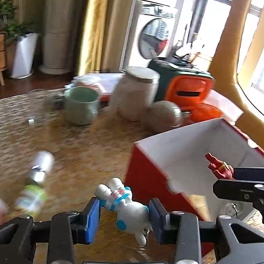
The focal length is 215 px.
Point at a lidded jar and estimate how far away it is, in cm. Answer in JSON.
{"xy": [137, 91], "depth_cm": 52.2}
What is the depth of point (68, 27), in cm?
153.8
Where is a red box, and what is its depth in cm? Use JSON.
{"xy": [150, 175], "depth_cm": 33.6}
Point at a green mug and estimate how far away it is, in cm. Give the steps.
Pixel: (81, 104)
Edges: (63, 106), (99, 106)
Apparent span = 99 - 63 = 36 px
Physical span ~ 8.7 cm
Depth = focal length * physical span / apparent span = 215 * 8.7 / 36 = 52.0 cm
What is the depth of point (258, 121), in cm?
91.8
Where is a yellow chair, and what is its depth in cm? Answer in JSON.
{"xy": [226, 65], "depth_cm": 95.7}
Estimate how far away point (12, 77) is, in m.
1.624
